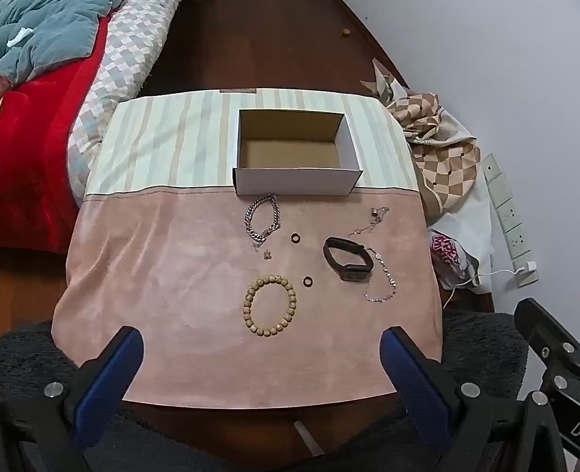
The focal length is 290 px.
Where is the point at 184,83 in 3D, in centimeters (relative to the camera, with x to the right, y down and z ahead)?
(-46.0, -69.9, 111.8)

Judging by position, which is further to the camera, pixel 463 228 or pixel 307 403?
pixel 463 228

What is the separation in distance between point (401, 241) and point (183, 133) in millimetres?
404

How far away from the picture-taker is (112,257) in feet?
1.162

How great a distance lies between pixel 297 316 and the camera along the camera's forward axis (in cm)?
36.3

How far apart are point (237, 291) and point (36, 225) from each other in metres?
0.516

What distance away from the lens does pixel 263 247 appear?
1.294 feet

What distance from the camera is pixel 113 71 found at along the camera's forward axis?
0.499 metres

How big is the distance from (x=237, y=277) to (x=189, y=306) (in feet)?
0.243

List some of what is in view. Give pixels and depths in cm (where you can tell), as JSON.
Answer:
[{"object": "cloth-covered table", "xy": [164, 263], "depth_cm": 36.5}, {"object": "silver chain", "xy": [263, 219]}, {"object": "thin necklace", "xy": [373, 219]}, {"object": "thin bracelet chain", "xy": [382, 282]}, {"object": "wooden bead bracelet", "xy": [269, 306]}, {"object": "black wristband", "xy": [348, 260], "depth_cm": 40.3}]

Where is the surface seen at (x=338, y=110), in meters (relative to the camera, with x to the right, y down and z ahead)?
(0.100, -0.244, 0.523)

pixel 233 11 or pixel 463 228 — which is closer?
pixel 463 228

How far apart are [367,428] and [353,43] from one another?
181.9 centimetres

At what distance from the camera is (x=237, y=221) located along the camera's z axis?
0.405m

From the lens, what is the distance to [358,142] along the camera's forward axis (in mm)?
497

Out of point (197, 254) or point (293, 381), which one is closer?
point (293, 381)

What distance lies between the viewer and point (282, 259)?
0.391 metres

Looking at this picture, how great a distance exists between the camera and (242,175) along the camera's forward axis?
37.6 cm
